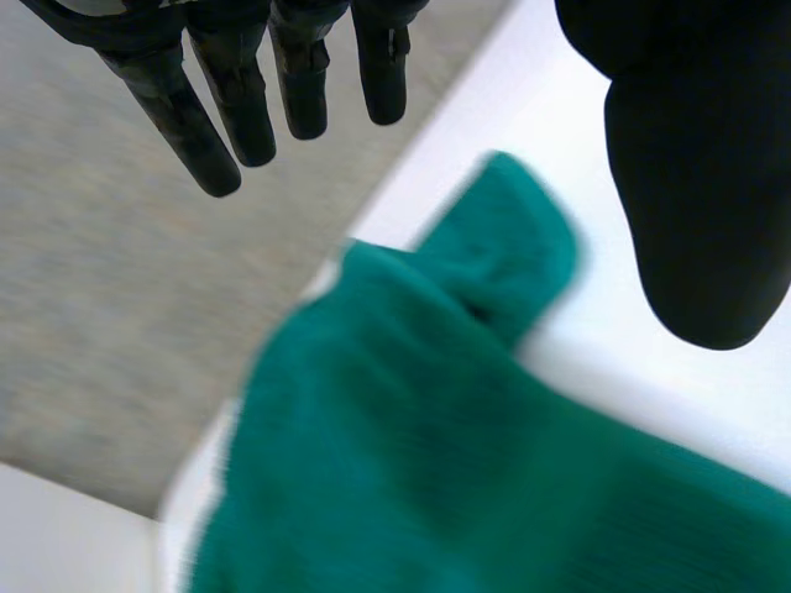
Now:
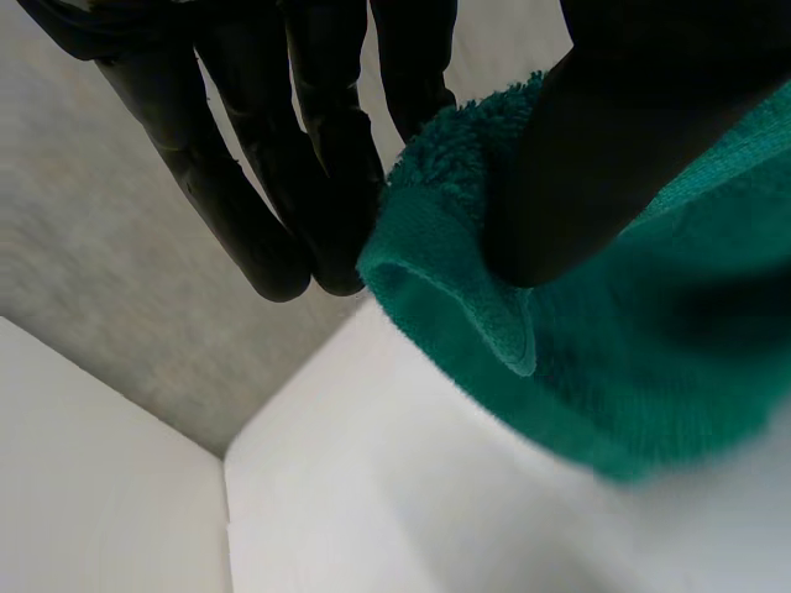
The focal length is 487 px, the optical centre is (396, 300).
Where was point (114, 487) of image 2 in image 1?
out of view
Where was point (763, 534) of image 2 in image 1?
out of view
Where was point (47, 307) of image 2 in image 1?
out of view
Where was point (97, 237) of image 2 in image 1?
out of view
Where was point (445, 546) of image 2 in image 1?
out of view
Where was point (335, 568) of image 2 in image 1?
out of view
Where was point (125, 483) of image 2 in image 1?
out of view
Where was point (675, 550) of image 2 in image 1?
out of view
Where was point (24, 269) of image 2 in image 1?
out of view
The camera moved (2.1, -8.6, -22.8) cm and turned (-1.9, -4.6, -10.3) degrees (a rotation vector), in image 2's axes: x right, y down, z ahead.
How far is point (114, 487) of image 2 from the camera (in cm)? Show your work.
Match in image 1: out of view, so can't triangulate
Depth by eye ≈ 51.1 cm
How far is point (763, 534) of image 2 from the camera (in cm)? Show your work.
Match in image 1: out of view, so can't triangulate
Depth by eye ≈ 25.3 cm
